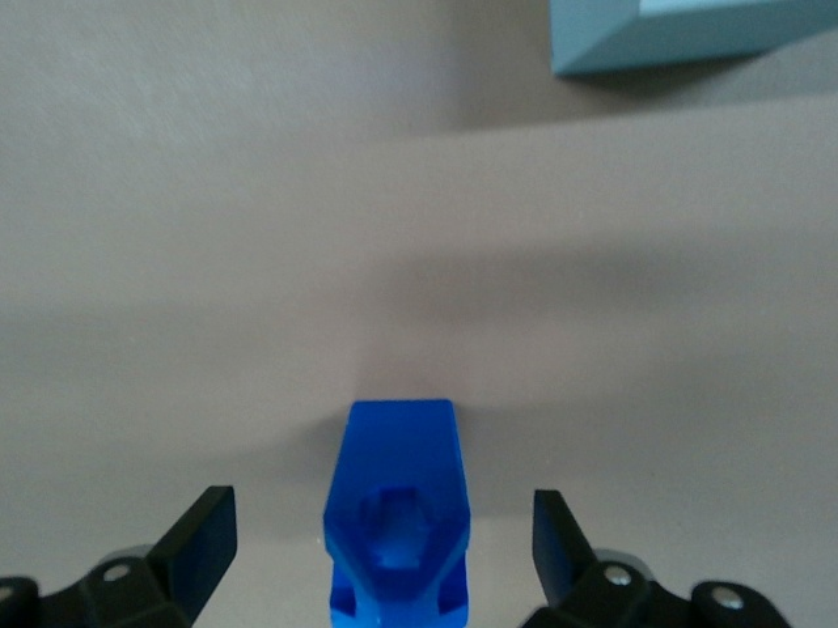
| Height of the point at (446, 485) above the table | 6.4 cm |
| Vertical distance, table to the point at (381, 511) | 7.0 cm |
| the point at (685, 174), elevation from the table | 0.0 cm |
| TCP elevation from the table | 7.1 cm |
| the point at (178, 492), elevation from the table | 0.0 cm |
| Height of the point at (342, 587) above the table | 7.9 cm |
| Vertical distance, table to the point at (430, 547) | 8.4 cm |
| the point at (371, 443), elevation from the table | 3.9 cm |
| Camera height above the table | 20.7 cm |
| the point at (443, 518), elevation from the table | 7.8 cm |
